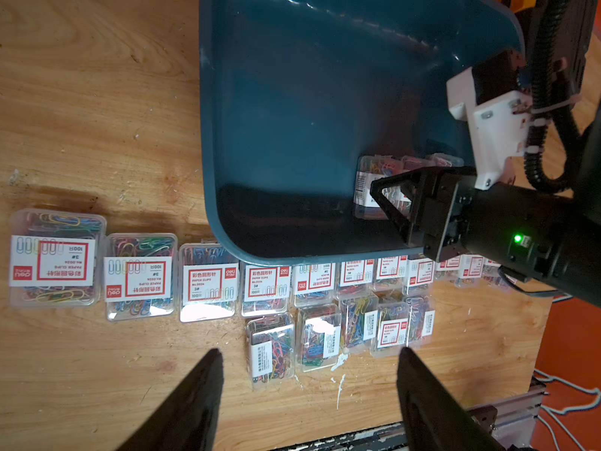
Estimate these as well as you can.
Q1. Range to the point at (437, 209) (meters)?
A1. 0.20 m

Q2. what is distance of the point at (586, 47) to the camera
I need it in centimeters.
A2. 33 cm

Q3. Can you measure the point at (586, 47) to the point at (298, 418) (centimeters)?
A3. 62 cm

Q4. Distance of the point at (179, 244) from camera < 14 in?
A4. yes

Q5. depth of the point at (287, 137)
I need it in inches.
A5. 10 in

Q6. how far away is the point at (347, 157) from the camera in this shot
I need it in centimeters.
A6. 29 cm

